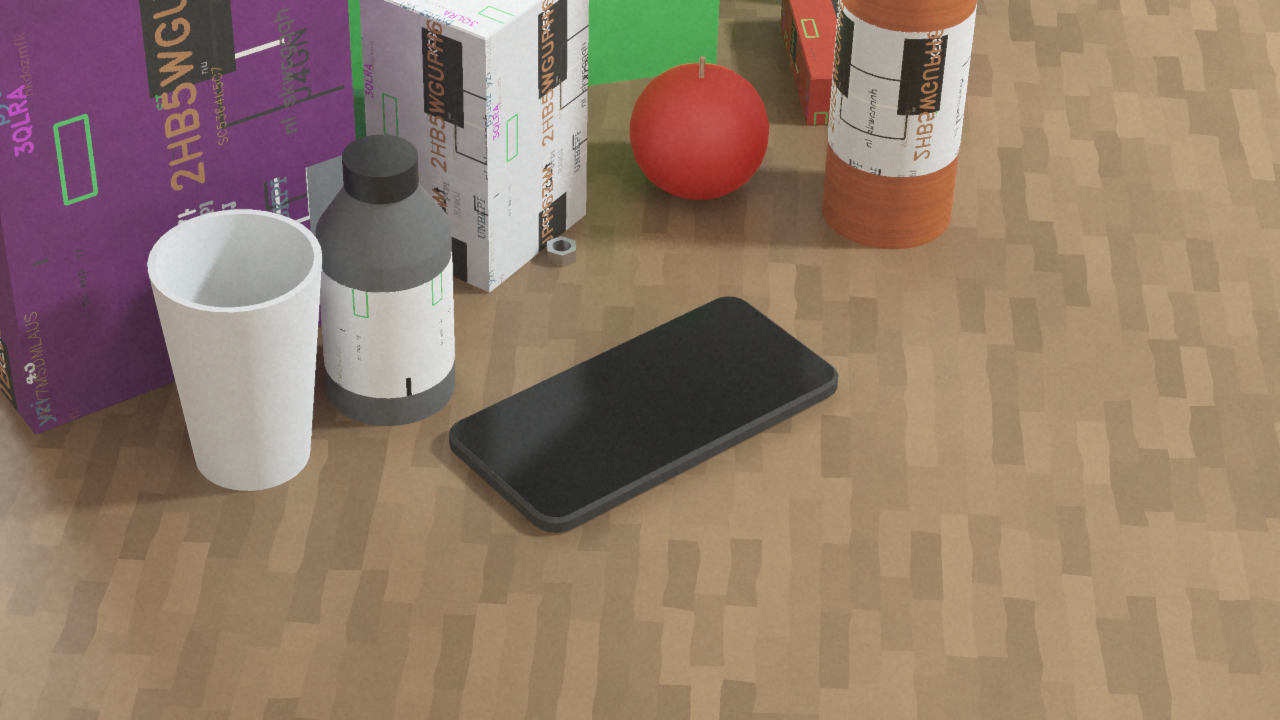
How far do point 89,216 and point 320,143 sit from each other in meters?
0.104

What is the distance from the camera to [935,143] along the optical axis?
1154 millimetres

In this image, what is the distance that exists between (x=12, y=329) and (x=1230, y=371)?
0.513 meters

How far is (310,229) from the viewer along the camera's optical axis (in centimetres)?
109.6

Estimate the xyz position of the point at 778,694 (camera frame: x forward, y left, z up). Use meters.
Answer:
(0.965, -0.051, -0.124)

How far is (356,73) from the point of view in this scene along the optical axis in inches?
48.94

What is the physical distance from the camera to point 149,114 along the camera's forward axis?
1.015 meters

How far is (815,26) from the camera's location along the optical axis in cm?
128.3

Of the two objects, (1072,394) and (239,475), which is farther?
(1072,394)

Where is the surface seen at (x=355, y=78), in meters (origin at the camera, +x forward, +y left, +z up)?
(1.245, 0.136, 0.135)

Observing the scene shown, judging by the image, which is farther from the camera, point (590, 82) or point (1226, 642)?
point (590, 82)

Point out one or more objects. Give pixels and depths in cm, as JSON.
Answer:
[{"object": "nut", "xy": [561, 251], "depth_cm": 116.7}, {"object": "phone", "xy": [641, 413], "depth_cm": 107.7}]

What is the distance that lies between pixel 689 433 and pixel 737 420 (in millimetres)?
22

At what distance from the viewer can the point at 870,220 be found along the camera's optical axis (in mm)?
1178

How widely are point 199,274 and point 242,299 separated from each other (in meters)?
0.023

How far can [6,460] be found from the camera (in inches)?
41.63

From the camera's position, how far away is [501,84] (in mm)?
1094

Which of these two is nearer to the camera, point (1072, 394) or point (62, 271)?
point (62, 271)
